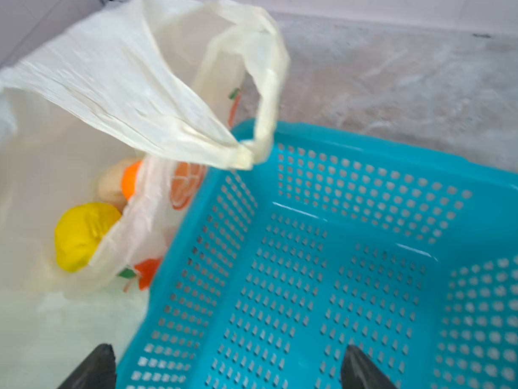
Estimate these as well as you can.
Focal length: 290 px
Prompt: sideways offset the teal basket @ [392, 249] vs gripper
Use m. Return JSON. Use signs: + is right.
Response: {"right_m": 0.176}

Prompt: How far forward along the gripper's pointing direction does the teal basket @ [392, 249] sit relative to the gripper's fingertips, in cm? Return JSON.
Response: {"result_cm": 18.5}

